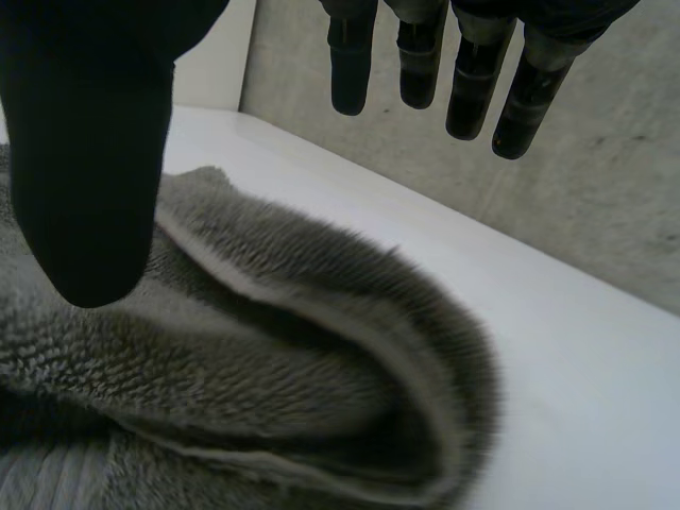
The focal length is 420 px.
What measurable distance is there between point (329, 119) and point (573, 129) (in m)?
0.401

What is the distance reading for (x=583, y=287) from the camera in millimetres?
476

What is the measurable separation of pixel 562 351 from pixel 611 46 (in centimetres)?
37.6

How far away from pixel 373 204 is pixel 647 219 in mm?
321

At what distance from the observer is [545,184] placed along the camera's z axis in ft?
1.785

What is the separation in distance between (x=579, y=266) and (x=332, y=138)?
45.2 cm

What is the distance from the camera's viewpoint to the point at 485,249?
1.656 ft

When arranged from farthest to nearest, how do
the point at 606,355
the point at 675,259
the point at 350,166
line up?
the point at 350,166
the point at 675,259
the point at 606,355

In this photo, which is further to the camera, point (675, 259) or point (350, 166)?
point (350, 166)

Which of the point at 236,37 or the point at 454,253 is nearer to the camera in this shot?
the point at 454,253

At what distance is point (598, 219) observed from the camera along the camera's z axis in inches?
20.11

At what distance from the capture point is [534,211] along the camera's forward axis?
21.93 inches

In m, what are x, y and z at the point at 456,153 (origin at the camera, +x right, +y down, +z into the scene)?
(0.177, -0.144, 0.615)

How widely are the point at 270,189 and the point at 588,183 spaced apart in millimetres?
390

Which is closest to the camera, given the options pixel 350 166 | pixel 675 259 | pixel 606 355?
pixel 606 355

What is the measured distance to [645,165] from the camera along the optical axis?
18.61 inches

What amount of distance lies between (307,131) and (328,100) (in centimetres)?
7.4

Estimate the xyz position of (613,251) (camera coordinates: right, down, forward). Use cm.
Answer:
(33.8, 0.0, 50.6)

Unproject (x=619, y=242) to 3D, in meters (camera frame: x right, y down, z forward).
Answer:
(0.342, -0.011, 0.500)

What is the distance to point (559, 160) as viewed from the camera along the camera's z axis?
52.9cm

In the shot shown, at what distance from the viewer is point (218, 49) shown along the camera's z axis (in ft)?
2.627

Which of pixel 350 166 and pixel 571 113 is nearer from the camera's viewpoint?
pixel 571 113

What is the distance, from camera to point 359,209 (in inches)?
20.49
